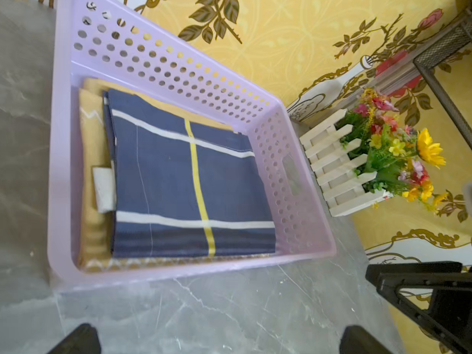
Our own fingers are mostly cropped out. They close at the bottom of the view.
- Check whether the basket at pixel (x=62, y=170) sits less than 300 mm away from the jaw tips.
- Yes.
- fingers to the pillowcase at pixel (x=184, y=178) how far
A rough figure will do.
- 209 mm.
- How should I move — left/right, up/down — so the gripper aims at the tan cloth at pixel (x=92, y=138)? A rough figure will do.
- 116 mm left; 24 mm up.
- Determine if the end effector, advanced 100 mm along its pointing direction, would still be short of the tan cloth at pixel (x=92, y=138).
- Yes.
